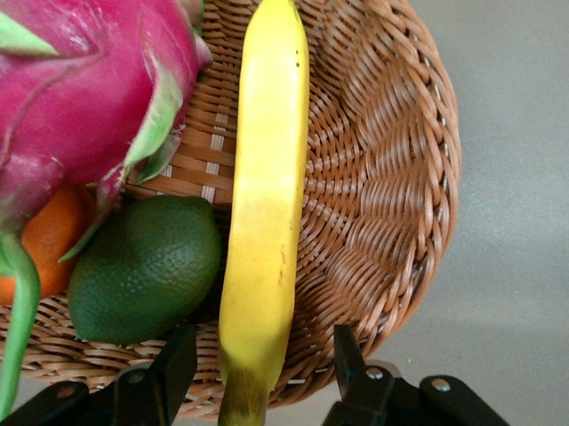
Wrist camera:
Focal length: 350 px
Would the green fruit go between two walls 0.04 m apart?
no
distance the green fruit at pixel x=147, y=268 and the banana at pixel x=258, y=295
That's roughly 0.052 m.
please estimate depth for the green fruit
About 0.155 m.
